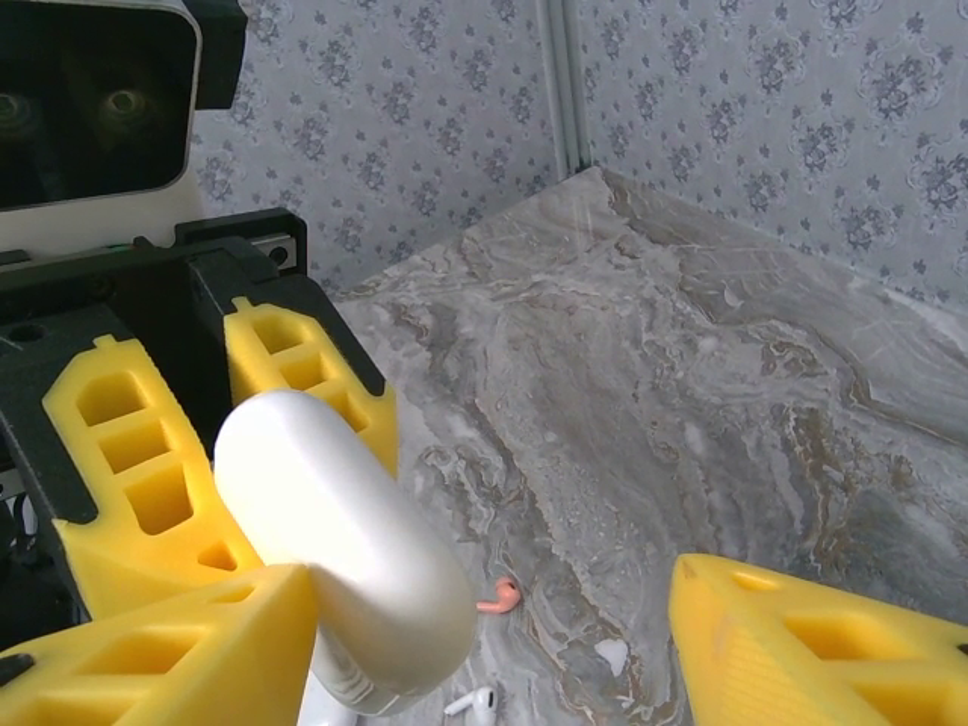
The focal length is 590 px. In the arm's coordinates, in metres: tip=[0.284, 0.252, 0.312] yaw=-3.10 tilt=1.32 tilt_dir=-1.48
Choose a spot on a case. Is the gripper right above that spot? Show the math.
Case: at (341, 561)
Going straight down, the gripper lands at: (496, 597)
Error right in the image ≈ -0.022 m
Error up in the image ≈ 0.001 m
Image right, in the arm's axes = (cos(yaw), sin(yaw)) = (cos(-3.10), sin(-3.10)) = (-0.999, -0.042)
Image up, in the arm's axes = (-sin(yaw), cos(yaw)) = (0.042, -0.999)
Move = error right * image right + error up * image up = -0.022 * (-0.999, -0.042) + 0.001 * (0.042, -0.999) = (0.022, 0.000) m
Target = tip + move = (0.284, 0.252) + (0.022, 0.000) = (0.306, 0.252) m
Distance to move = sqrt(0.022^2 + 0.000^2) = 0.022 m
Lined up (within 0.02 m)? 0.022 >= 0.02, so no
